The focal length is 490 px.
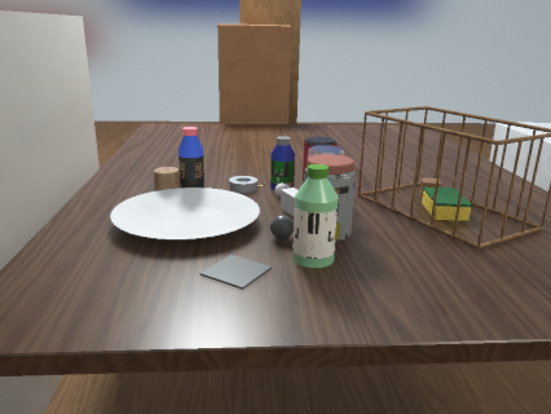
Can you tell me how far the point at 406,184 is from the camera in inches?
43.29

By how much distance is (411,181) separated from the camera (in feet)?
3.764

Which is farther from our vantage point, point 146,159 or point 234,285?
point 146,159

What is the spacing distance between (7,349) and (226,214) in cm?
45.7

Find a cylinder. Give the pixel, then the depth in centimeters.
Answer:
(166, 177), 97.8 centimeters

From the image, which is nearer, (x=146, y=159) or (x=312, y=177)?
(x=312, y=177)

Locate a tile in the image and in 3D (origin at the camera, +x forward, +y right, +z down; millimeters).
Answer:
(236, 271), at (701, -57, 92)

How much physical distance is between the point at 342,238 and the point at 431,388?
2.715 feet

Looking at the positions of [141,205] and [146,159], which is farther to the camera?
[146,159]

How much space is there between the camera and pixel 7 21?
1104mm

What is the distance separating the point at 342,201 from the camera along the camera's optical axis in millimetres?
783

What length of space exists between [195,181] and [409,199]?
0.445 metres

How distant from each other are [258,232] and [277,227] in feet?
0.191

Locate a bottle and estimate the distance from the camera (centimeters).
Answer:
[314, 220], 69.7 centimeters

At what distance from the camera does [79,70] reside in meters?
1.605

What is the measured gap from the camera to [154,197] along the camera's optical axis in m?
0.952

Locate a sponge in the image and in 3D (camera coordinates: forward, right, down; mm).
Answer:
(446, 205), at (901, 315, -3)

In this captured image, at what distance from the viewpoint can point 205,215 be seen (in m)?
0.904

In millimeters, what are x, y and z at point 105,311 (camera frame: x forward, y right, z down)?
(601, -210, 128)

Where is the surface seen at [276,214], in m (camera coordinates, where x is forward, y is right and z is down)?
(0.929, 0.001, 0.014)

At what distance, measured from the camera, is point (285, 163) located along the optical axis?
1038 mm
